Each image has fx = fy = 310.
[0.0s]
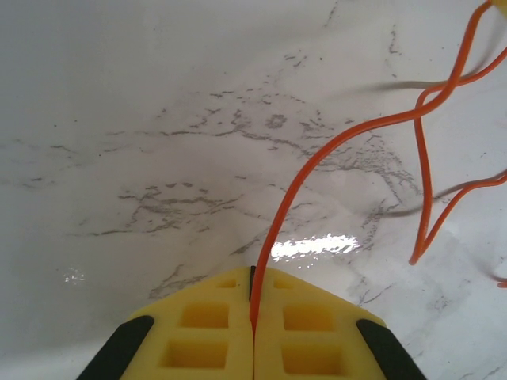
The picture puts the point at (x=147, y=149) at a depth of 8.0 cm.
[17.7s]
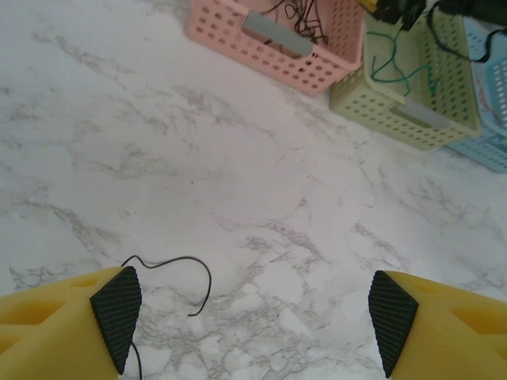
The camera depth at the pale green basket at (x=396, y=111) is 41.0 cm.
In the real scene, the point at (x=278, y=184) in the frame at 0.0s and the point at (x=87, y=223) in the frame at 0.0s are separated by 5.4 cm, point to point.
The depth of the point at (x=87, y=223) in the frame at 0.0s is 8.1 cm.
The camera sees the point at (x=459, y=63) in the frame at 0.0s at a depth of 9.6 cm.
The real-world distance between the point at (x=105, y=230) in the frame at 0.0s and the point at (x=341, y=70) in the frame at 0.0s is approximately 7.9 cm.
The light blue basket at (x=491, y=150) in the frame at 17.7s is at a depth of 50.6 cm.
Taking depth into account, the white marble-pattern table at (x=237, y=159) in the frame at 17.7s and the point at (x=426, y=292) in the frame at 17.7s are 29.4 cm apart.
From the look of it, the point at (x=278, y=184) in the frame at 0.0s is 9.2 cm from the camera.
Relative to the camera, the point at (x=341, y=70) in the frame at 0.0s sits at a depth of 8.8 cm.
